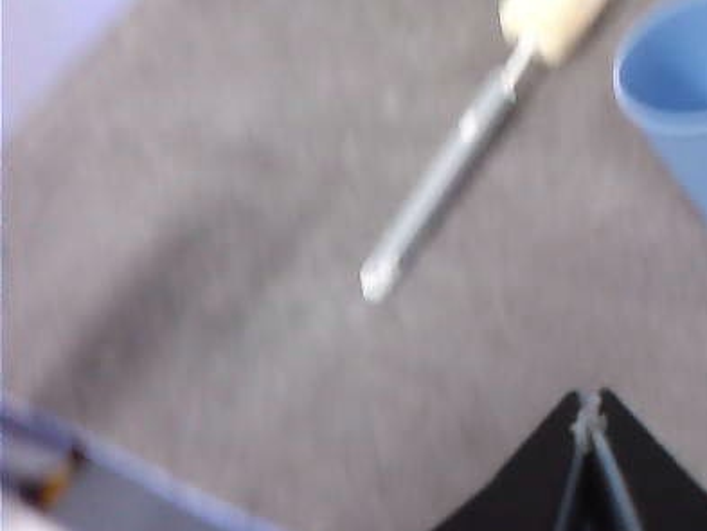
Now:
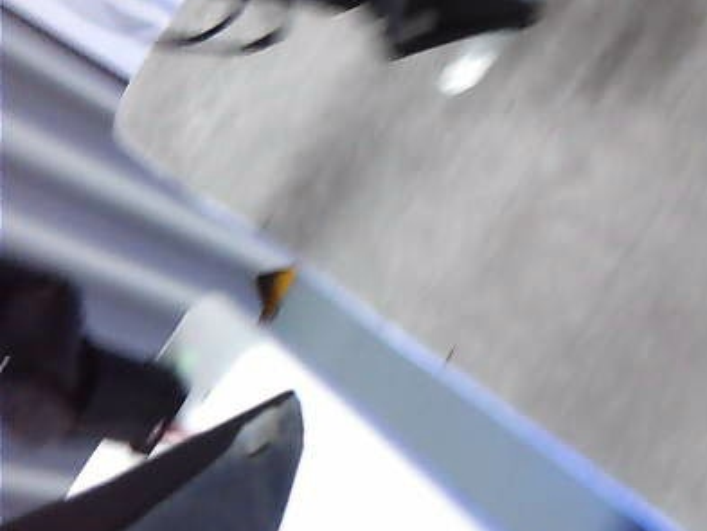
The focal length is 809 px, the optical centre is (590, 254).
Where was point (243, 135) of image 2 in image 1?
[15, 312]
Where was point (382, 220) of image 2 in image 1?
[176, 383]
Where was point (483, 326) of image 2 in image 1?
[290, 477]
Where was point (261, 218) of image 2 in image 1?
[37, 395]
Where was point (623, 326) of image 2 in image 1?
[438, 456]
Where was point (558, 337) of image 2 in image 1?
[372, 476]
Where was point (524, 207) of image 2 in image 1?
[334, 355]
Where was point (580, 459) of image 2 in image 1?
out of view
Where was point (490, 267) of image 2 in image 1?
[298, 416]
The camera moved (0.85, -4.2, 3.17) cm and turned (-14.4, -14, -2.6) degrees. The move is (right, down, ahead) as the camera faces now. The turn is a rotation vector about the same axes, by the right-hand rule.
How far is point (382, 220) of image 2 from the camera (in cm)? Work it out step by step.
In image 1: (176, 383)
Lens distortion: small
Without the rotation = (176, 383) rotated by (14.4, 14, 2.6) degrees = (403, 162)
Shift in y = 162 − 220 = -58 px
Pixels from centre = 162 − 254 = -92 px
Depth = (focal length × move down − pixels from centre × move ahead) / shift = (809 × (-4.2) − (-92) × 3.17) / (-58) = (-3397.8 − (-291.64)) / (-58) = -3106.16 / (-58) = 53.6 cm
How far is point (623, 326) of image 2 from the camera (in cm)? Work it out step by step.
In image 1: (438, 456)
Lens distortion: small
Without the rotation = (438, 456) rotated by (14.4, 14, 2.6) degrees = (636, 244)
Shift in y = 244 − 326 = -82 px
Pixels from centre = 244 − 254 = -10 px
Depth = (focal length × move down − pixels from centre × move ahead) / shift = (809 × (-4.2) − (-10) × 3.17) / (-82) = (-3397.8 − (-31.7)) / (-82) = -3366.1 / (-82) = 41.0 cm
